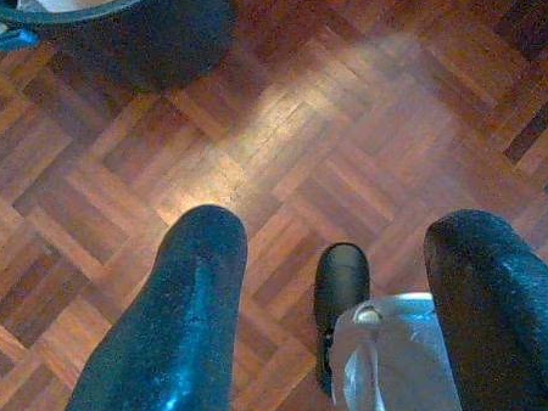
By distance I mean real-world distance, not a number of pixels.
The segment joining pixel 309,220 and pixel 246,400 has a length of 25 cm.
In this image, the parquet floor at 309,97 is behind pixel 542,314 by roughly 60 cm.
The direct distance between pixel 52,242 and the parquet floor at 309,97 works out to 39 cm.
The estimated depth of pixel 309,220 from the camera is 65 cm.
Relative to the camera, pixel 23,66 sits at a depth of 69 cm.
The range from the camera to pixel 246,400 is 63 cm.
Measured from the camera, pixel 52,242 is 66 cm away.
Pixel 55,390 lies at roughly 65 cm from the camera.
